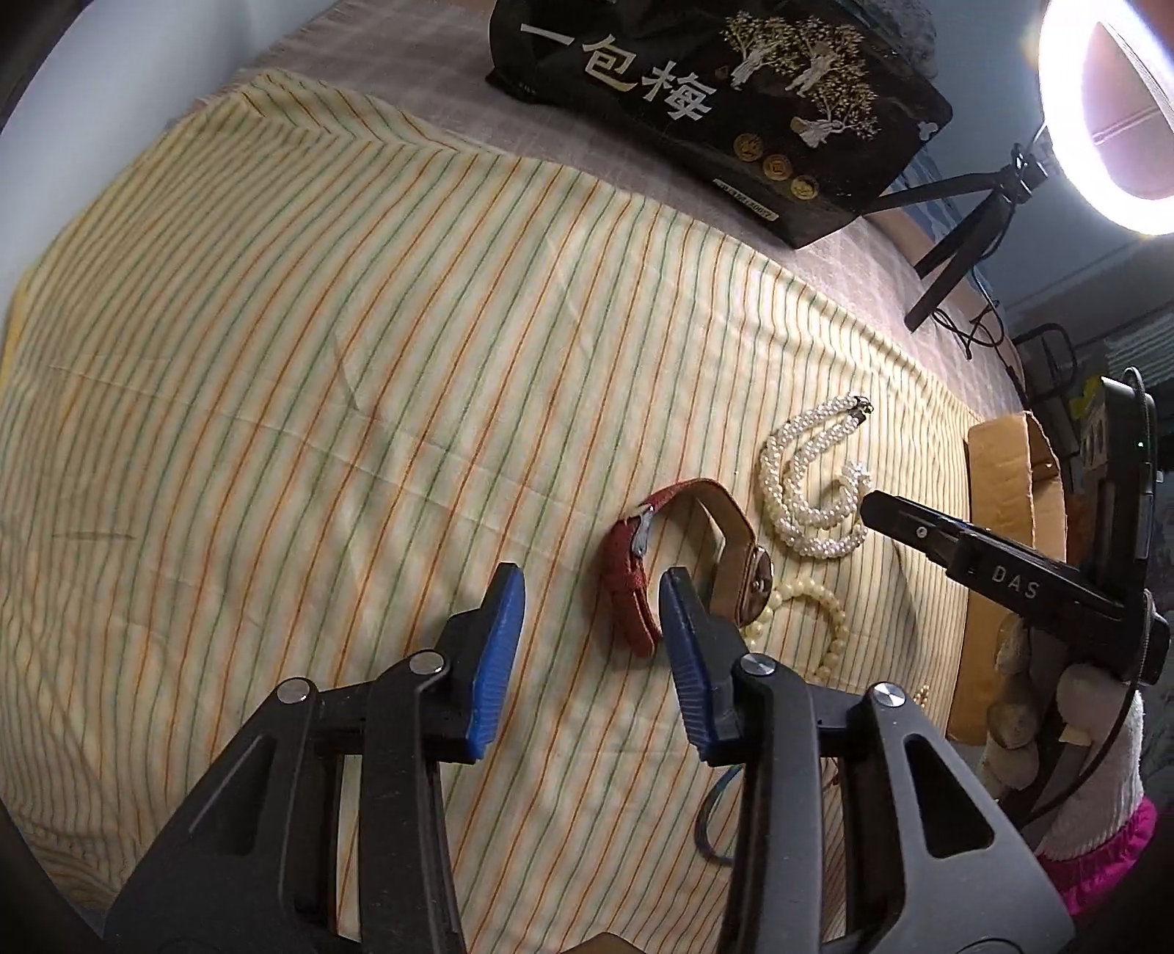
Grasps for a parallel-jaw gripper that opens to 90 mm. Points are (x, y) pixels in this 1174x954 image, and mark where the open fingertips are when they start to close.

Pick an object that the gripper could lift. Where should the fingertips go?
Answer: [[677, 454], [679, 538]]

